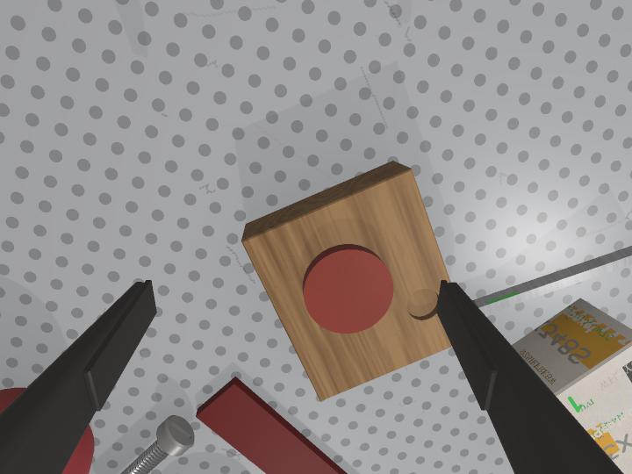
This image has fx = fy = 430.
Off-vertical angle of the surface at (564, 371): 0 degrees
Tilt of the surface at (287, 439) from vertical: 90 degrees
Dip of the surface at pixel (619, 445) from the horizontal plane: 0 degrees
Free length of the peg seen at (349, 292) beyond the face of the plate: 0.6 cm
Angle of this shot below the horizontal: 73 degrees
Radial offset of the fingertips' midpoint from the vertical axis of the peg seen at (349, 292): 2.0 cm
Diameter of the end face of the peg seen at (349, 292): 3.0 cm
